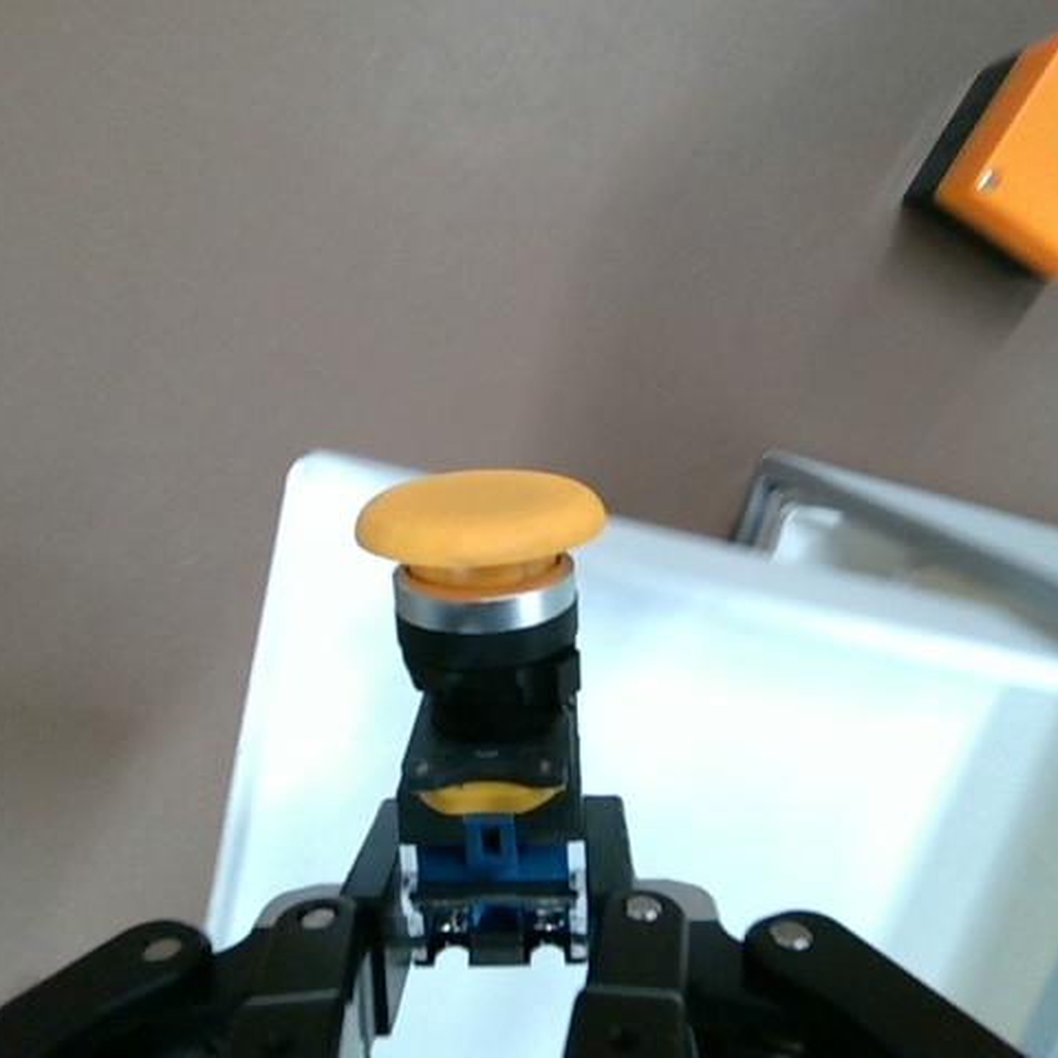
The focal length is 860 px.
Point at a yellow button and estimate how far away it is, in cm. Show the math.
Pixel: (470, 527)
Opposite edges: (355, 527), (600, 527)
Size in pixels = 600 - 355 = 245 px
Actual size ≈ 3.8 cm
Depth = focal length · actual size / size in pixels = 860 · 3.8 / 245 = 13.3 cm
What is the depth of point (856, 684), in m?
0.274
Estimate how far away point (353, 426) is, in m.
0.426
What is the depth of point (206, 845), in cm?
49.0
